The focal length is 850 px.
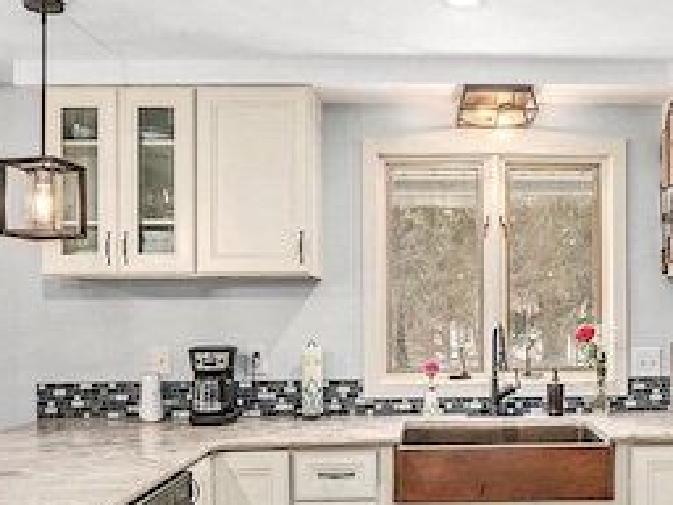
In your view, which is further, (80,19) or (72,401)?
(72,401)

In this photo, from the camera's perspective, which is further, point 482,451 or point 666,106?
point 666,106

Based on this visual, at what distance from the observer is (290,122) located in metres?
3.53

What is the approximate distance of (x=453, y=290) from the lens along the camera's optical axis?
3.78m

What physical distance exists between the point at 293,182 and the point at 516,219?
39.7 inches

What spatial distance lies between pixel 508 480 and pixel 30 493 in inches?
59.6

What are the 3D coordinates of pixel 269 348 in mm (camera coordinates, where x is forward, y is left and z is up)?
(3784, 273, -425)

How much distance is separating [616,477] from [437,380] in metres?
0.98

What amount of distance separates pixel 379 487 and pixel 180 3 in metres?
1.77

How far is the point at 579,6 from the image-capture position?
2.79 meters

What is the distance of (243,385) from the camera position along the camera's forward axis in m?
3.76

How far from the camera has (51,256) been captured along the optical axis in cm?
362

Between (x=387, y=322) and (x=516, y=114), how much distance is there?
1.06 meters

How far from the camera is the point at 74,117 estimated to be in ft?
12.1

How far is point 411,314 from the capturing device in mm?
3792

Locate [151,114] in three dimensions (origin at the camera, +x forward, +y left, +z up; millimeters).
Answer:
(3628, 706, 536)

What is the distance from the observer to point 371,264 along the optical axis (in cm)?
375

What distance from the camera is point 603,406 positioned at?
3465 millimetres

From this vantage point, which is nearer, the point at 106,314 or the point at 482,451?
the point at 482,451

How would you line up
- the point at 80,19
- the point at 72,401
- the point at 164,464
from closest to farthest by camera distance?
the point at 164,464 < the point at 80,19 < the point at 72,401

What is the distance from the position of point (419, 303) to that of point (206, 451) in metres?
1.25

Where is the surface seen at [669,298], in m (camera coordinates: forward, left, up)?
(3.58, -1.48, -0.20)

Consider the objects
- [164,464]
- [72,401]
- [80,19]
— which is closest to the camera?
[164,464]
